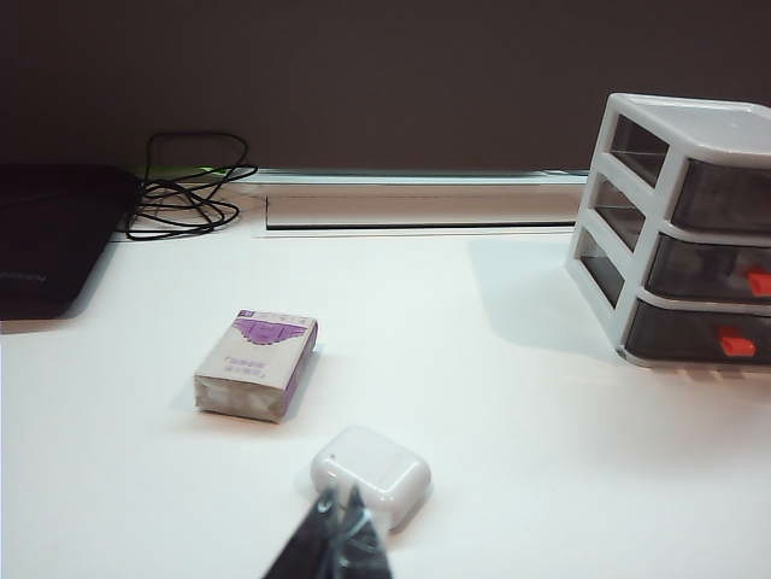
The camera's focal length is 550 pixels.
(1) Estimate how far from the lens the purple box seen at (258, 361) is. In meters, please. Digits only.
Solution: 0.330
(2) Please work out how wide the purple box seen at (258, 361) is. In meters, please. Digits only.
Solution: 0.058
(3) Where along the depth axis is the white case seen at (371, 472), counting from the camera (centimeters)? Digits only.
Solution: 27.1
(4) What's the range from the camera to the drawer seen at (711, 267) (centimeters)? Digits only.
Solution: 36.4
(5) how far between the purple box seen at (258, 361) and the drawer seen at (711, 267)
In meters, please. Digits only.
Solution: 0.299
